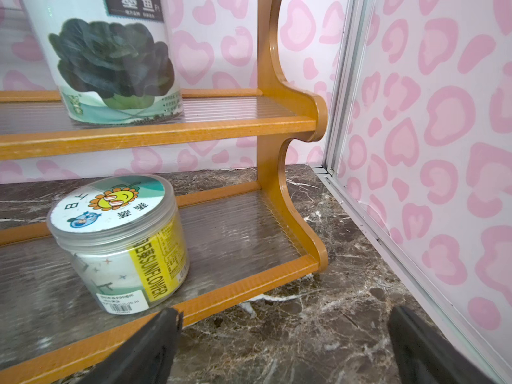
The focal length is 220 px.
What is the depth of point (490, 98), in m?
0.246
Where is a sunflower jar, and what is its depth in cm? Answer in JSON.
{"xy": [114, 222], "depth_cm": 15.6}
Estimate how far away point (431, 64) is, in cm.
30.9
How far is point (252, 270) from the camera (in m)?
0.255
